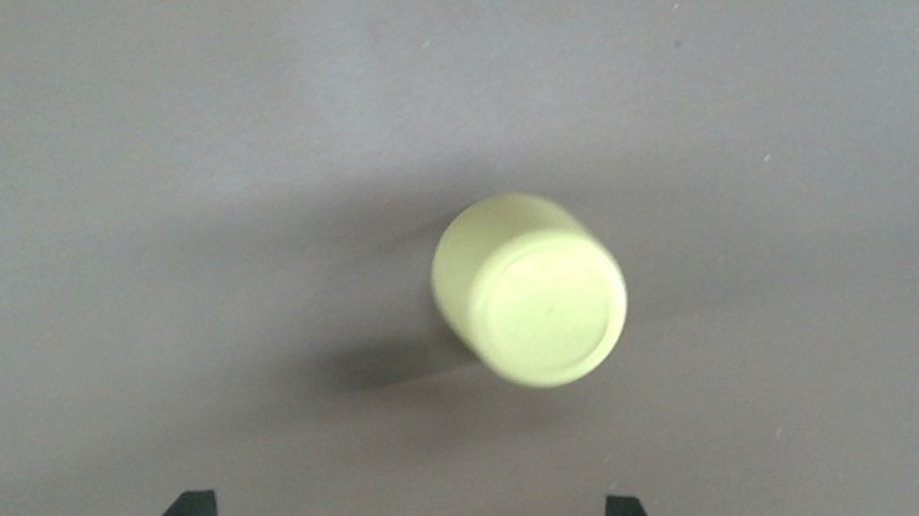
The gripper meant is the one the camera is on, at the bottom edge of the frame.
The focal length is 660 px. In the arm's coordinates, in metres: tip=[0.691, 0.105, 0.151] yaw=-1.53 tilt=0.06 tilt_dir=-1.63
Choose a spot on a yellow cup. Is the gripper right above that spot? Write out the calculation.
Yellow cup: pixel (532, 291)
Where the gripper would land: (417, 358)
Error right in the picture ≈ 0.040 m
Error up in the picture ≈ 0.045 m
Picture right, in the arm's axes = (cos(yaw), sin(yaw)) = (cos(-1.53), sin(-1.53)) = (0.041, -0.999)
Picture up, in the arm's axes = (-sin(yaw), cos(yaw)) = (0.999, 0.041)
Move = error right × picture right + error up × picture up = 0.040 × (0.041, -0.999) + 0.045 × (0.999, 0.041) = (0.047, -0.038) m
New position = tip + move = (0.691, 0.105) + (0.047, -0.038) = (0.738, 0.067) m
Distance to move = √(0.047² + (-0.038)²) = 0.060 m
Lined up (within 0.02 m)? 0.060 ≥ 0.02, so no
